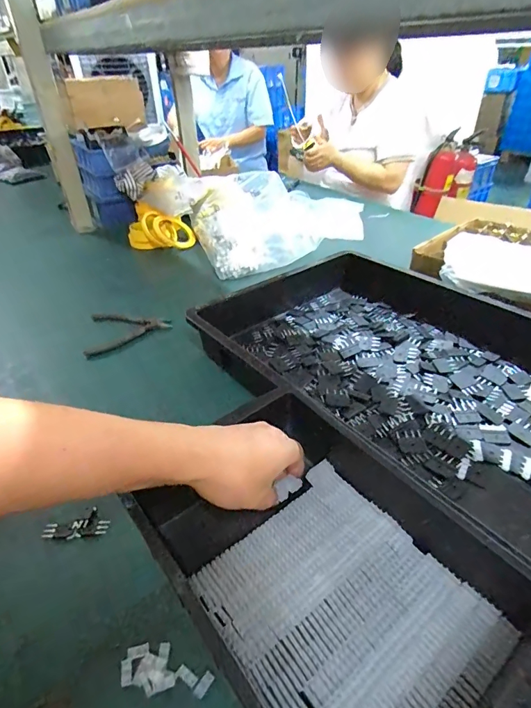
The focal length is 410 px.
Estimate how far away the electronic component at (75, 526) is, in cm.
40.1
